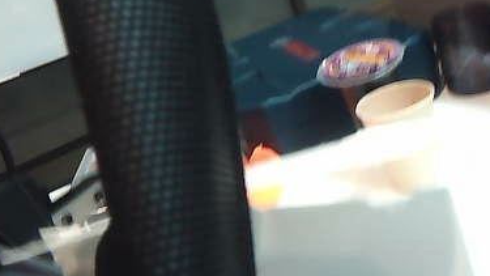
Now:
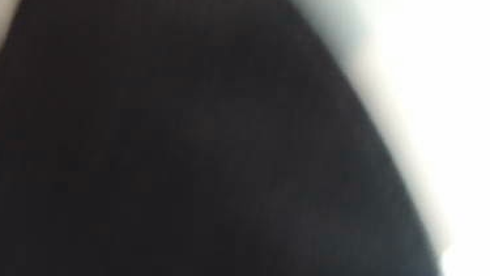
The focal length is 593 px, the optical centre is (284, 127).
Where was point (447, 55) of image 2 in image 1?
out of view
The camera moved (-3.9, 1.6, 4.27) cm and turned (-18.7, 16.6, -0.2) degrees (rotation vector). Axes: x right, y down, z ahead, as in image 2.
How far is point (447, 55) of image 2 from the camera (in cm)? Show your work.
Match in image 1: out of view, so can't triangulate
Estimated depth: about 42.3 cm
